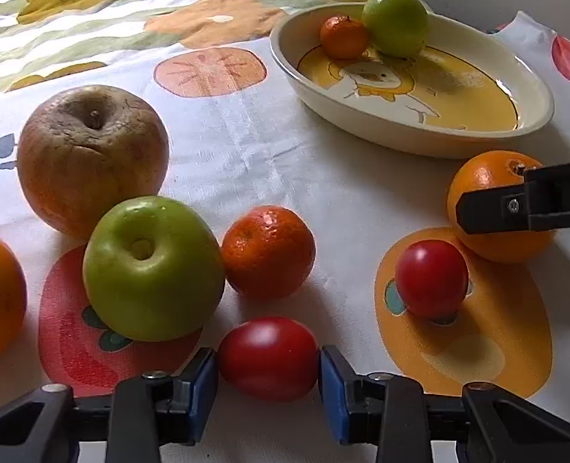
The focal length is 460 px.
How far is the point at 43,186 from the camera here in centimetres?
16.8

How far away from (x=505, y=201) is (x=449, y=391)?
3.00 inches

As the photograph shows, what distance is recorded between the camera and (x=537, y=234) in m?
0.188

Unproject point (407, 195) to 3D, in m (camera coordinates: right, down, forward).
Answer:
(0.066, -0.020, 0.240)

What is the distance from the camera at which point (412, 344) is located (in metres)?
0.180

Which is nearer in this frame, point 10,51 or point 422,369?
point 422,369

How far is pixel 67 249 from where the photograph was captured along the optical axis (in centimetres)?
20.3

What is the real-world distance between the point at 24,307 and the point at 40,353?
0.021 meters

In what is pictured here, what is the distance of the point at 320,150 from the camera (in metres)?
0.261

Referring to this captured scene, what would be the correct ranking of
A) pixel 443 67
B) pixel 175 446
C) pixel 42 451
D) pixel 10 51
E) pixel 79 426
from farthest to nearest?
pixel 10 51 → pixel 443 67 → pixel 175 446 → pixel 79 426 → pixel 42 451

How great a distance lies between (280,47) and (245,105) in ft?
0.152

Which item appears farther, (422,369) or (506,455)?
(422,369)

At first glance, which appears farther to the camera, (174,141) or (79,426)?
(174,141)

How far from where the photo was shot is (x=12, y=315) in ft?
0.501

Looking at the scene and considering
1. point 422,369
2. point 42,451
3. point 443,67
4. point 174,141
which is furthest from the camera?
point 443,67

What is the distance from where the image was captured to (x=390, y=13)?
31.2 centimetres

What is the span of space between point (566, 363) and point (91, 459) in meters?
0.201

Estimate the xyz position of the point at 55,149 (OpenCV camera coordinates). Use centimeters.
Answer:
(-9.1, -3.4, 16.5)

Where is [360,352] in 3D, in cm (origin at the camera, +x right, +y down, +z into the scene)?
(3.0, 4.7, 17.6)

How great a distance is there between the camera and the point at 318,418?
15.7 cm

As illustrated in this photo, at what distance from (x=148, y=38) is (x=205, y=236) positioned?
729 mm

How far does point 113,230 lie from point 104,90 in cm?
8.2

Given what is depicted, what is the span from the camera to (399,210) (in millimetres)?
232
